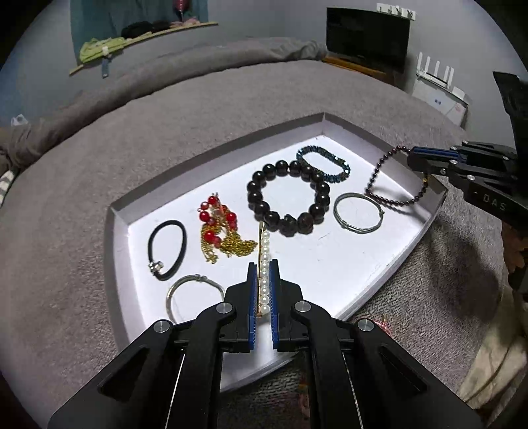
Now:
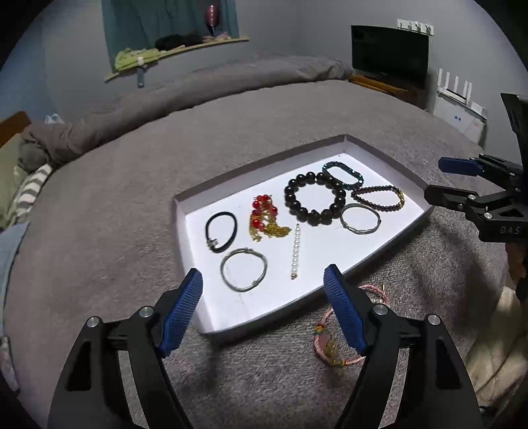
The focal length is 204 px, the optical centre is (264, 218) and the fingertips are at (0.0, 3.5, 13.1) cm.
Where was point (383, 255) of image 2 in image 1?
[391, 276]
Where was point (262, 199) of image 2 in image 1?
[216, 202]
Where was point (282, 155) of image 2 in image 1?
[245, 140]
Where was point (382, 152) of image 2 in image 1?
[370, 133]
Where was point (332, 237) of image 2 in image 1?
[314, 252]
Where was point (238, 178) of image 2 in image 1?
[189, 173]
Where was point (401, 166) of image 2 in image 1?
[393, 150]
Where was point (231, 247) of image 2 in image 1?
[178, 273]
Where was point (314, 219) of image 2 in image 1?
[289, 227]
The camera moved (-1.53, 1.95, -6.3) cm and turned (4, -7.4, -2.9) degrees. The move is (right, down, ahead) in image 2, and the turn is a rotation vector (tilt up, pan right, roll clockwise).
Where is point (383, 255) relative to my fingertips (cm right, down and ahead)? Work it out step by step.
Match in image 1: (391, 276)
Lens distortion: too large to triangulate
Depth ≈ 18.1 cm
Right of the camera ≈ 12.3 cm
Down from the camera ≈ 3.8 cm
From the fingertips = (right, down, depth) - fingertips = (12.3, 3.8, 18.1) - (0.0, 3.5, 13.1) = (12.3, 0.3, 5.0) cm
Would the fingertips close on that exact spot? no
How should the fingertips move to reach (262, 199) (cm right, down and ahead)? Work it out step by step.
Match in image 1: (216, 202)
Lens distortion: small
With the camera's turn undone = (216, 202) rotated by (-4, 7.4, 2.9) degrees = (244, 215)
Parallax in x = 244 - 262 = -18 px
Pixels from centre = 244 - 264 = -20 px
Depth = (focal length · move right - pixels from centre · move ahead) / parallax = (204 · (-1.53) - (-20) · (-6.3)) / (-18) = (-312.12 - 126) / (-18) = -438.12 / (-18) = 24.3 cm
Right of the camera = (x - centre x) · depth / focal length = (262 - 264) · 24.3 / 204 = -0.2 cm
Down from the camera = (y - centre y) · depth / focal length = (199 - 218) · 24.3 / 204 = -2.3 cm
From the fingertips = (right, down, depth) - fingertips = (-0.2, -2.3, 24.3) - (0.0, 3.5, 13.1) = (-0.2, -5.8, 11.2) cm
Would the fingertips close on that exact spot? no
